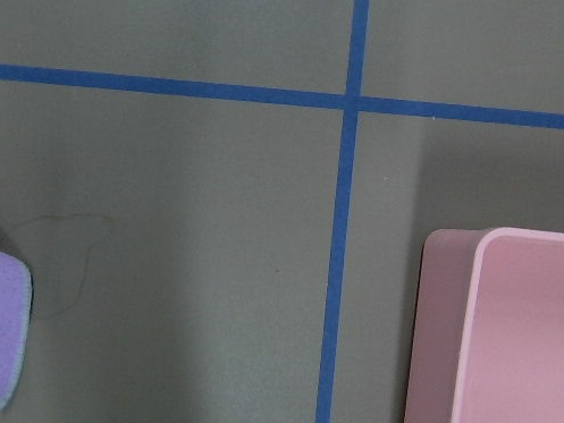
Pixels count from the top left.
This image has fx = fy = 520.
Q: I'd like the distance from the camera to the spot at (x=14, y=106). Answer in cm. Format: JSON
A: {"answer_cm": 34.4}
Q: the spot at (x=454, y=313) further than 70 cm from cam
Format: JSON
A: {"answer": false}
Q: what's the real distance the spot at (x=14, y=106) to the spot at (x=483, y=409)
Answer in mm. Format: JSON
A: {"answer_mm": 385}
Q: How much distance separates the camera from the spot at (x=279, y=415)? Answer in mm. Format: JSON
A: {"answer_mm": 368}
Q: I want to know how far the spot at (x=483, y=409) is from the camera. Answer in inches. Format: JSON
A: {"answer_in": 14.8}
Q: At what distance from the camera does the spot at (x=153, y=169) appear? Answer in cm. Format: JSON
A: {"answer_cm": 35.2}
